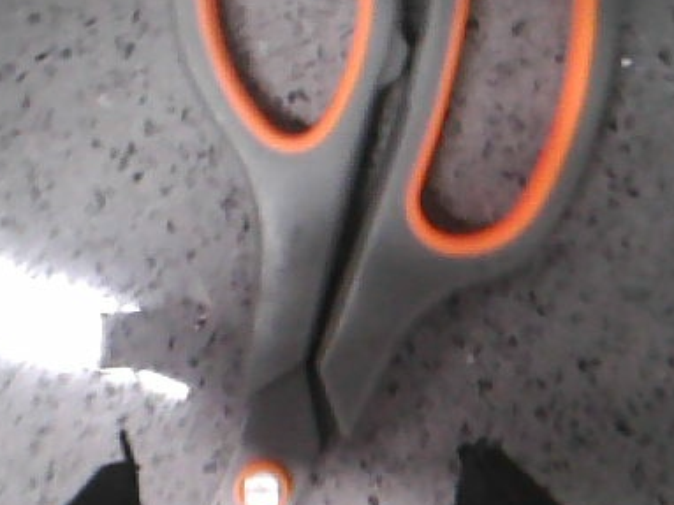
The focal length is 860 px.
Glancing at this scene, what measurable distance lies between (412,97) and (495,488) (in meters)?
0.075

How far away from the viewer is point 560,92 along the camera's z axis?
0.159m

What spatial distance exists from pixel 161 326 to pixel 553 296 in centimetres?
7.6

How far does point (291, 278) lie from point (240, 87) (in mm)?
35

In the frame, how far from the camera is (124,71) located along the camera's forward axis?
0.161m

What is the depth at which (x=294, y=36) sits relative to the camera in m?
0.160

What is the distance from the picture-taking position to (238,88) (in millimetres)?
152

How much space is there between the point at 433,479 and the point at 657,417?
4.4cm

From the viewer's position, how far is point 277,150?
151mm

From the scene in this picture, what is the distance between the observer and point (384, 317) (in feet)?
0.507

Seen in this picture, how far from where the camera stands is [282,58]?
0.160 m

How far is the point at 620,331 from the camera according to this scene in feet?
0.547

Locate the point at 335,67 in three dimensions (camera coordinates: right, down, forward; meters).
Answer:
(0.000, -0.034, 0.160)

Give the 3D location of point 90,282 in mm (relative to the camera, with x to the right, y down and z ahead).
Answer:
(-48, 6, 165)

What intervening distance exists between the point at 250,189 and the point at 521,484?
0.075 meters

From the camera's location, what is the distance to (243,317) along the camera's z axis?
16.6cm

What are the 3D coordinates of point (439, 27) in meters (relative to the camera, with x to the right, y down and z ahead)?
(0.018, -0.039, 0.151)
